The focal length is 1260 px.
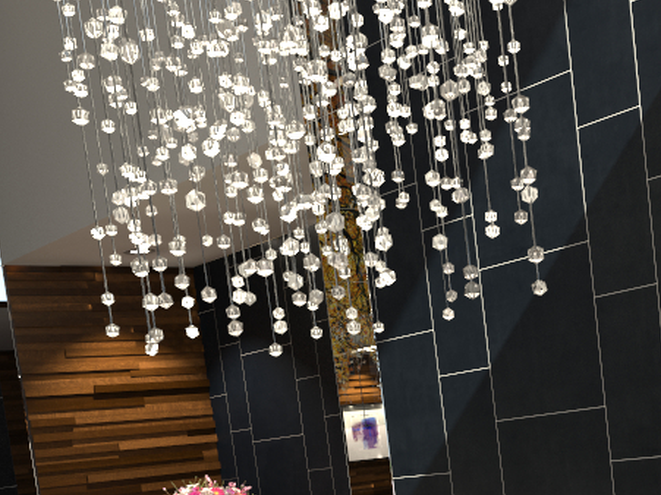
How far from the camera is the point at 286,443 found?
812 centimetres

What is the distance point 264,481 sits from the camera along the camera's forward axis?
8333mm

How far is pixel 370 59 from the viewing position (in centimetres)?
535

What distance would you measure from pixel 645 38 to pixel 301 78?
1.09 meters

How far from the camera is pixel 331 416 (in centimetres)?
773

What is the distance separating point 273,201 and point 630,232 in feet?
10.4

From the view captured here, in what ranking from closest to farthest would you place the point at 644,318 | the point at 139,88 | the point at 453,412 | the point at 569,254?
the point at 644,318
the point at 569,254
the point at 453,412
the point at 139,88

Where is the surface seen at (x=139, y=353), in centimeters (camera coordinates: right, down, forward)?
(-124, 70, 861)

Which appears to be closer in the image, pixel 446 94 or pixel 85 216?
pixel 446 94

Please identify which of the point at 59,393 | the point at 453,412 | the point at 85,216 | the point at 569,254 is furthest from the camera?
the point at 59,393

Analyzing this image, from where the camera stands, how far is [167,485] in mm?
8502

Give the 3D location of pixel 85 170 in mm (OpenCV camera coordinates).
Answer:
(-1277, -363, 7298)

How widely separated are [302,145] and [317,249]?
1864 millimetres

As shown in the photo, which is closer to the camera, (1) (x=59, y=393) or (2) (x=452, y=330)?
(2) (x=452, y=330)

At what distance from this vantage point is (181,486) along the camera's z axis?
28.1 ft

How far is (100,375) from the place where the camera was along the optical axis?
27.6ft

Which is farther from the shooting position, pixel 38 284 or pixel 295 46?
pixel 38 284

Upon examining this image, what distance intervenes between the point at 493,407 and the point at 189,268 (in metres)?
4.50

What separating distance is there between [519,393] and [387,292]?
0.84 metres

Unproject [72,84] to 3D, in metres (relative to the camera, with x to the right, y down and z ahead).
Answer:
(-0.67, -0.40, 3.72)

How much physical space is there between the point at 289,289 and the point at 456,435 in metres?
3.28

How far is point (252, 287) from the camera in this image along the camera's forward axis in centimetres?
840

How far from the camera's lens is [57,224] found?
760cm
